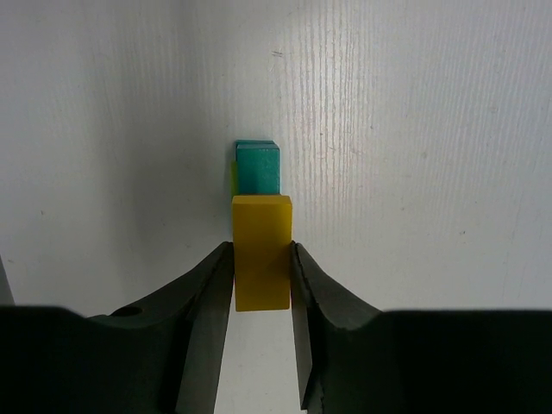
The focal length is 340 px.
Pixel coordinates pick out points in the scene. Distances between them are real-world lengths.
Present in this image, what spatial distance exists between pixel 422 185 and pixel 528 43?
11.1cm

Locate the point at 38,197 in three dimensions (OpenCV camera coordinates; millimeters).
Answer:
(-162, -10, 227)

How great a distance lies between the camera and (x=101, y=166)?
0.22 metres

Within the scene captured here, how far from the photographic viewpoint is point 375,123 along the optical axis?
0.23m

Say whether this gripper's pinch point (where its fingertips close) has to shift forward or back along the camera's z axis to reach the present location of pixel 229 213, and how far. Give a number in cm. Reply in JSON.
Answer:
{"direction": "forward", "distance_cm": 9.0}

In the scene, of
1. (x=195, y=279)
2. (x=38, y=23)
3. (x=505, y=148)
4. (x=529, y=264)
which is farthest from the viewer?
(x=529, y=264)

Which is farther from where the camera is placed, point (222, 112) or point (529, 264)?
point (529, 264)

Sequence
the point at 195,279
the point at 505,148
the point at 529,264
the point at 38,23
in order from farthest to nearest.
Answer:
the point at 529,264, the point at 505,148, the point at 38,23, the point at 195,279

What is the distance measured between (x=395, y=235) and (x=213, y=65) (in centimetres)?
17.4

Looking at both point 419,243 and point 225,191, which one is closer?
point 225,191

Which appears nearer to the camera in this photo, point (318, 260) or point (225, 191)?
point (225, 191)

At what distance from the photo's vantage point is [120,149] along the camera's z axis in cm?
22.1

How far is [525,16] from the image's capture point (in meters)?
0.21

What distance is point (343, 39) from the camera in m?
0.21

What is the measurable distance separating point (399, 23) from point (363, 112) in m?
0.06

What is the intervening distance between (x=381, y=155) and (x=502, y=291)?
0.519 ft

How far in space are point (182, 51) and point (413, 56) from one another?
0.481 feet

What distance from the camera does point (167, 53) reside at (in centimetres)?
20.6

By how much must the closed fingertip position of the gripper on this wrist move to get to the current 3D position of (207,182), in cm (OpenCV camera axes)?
(-4.1, -3.7, 8.2)

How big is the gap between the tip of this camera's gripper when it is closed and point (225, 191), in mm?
95

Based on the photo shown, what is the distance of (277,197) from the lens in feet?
0.48

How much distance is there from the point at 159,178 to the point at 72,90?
0.07m

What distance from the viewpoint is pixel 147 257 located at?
24.5 cm

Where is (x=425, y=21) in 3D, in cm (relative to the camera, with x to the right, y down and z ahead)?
(9.4, -12.0, 21.0)

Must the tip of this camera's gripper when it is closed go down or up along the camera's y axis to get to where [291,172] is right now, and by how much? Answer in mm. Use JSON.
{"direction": "up", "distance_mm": 44}

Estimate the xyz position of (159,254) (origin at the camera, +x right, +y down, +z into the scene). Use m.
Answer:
(-0.085, 0.031, 0.245)

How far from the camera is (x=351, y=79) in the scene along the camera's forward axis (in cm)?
21.8
